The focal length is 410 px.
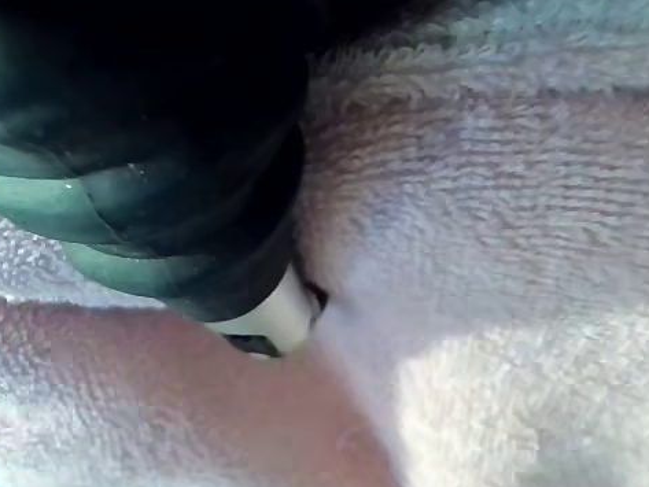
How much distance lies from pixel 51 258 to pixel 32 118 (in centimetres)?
4.0

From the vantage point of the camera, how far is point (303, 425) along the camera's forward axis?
117 mm

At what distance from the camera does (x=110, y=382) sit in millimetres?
94

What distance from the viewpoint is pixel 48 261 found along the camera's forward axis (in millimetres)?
79

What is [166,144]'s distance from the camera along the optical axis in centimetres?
6.0

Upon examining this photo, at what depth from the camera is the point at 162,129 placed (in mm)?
59

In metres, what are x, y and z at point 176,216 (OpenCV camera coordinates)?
(-0.023, -0.004, 0.064)

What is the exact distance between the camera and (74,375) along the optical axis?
0.093m

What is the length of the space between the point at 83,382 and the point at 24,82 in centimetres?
7.2

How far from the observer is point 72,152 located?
5.4cm

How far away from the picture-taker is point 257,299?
0.237 ft

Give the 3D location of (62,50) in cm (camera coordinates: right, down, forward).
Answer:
(-2.9, -2.1, 4.5)

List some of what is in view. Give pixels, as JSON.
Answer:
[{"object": "folds", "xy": [515, 246]}]
